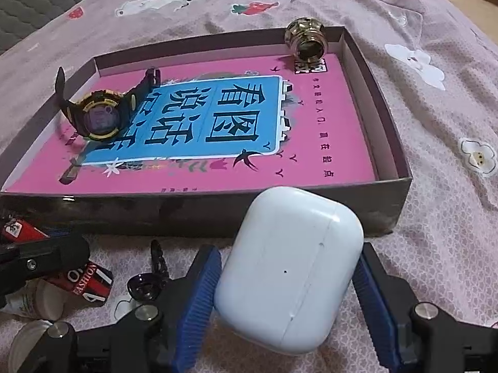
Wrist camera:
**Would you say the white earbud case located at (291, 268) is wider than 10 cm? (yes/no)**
no

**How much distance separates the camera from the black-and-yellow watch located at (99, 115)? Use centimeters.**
21.2

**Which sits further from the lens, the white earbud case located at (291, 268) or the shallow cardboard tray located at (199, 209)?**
shallow cardboard tray

